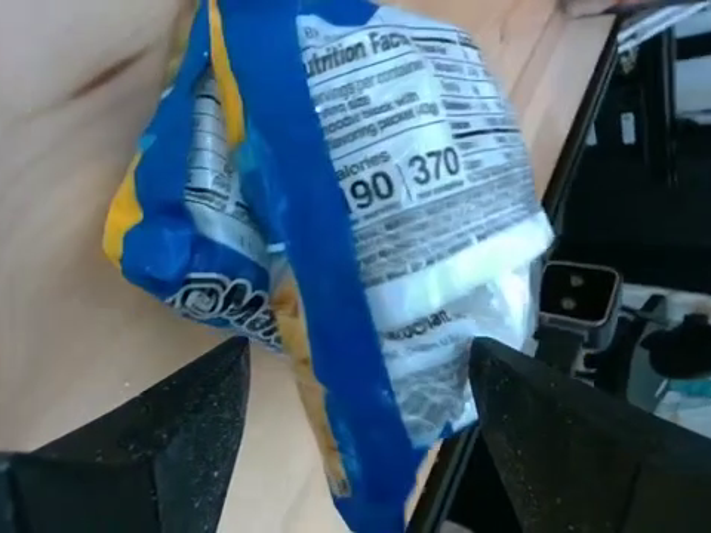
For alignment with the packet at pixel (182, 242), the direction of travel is left.
